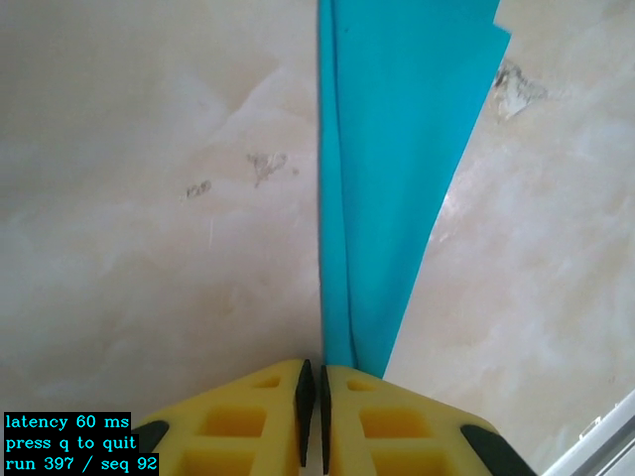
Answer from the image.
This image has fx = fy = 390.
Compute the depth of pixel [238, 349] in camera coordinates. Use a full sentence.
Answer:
Seen from the camera, pixel [238, 349] lies at a depth of 8.9 centimeters.
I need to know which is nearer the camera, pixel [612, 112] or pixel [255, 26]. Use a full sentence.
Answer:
Of pixel [612, 112] and pixel [255, 26], the lower depth value goes to pixel [255, 26].
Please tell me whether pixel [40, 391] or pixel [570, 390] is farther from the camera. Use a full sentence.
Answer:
Measured from the camera, the farther of pixel [40, 391] and pixel [570, 390] is pixel [570, 390].
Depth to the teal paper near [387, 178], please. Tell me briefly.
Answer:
The depth at the teal paper near [387, 178] is 9.2 centimeters.
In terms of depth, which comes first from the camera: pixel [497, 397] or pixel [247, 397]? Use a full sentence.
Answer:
Checking pixel [497, 397] against pixel [247, 397], the one with less depth is pixel [247, 397].
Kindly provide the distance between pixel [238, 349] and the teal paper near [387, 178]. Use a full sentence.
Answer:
The actual distance between pixel [238, 349] and the teal paper near [387, 178] is close to 5.2 centimeters.
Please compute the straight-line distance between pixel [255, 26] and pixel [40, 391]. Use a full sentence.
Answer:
The segment joining pixel [255, 26] and pixel [40, 391] has a length of 8.7 centimeters.
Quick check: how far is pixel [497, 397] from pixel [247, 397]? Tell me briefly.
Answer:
The distance from pixel [497, 397] to pixel [247, 397] is 7.6 centimeters.
